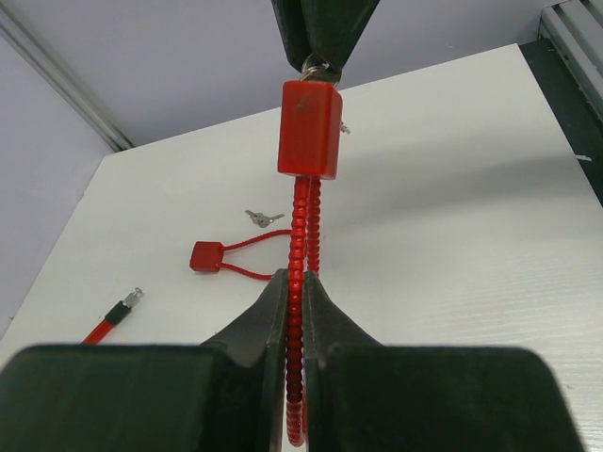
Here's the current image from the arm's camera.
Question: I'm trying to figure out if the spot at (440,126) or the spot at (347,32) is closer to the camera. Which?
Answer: the spot at (347,32)

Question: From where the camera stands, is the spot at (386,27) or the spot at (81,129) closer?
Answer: the spot at (386,27)

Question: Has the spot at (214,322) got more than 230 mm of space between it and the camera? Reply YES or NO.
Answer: YES

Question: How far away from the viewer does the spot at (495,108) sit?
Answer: about 416 mm

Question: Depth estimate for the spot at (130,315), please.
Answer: about 428 mm

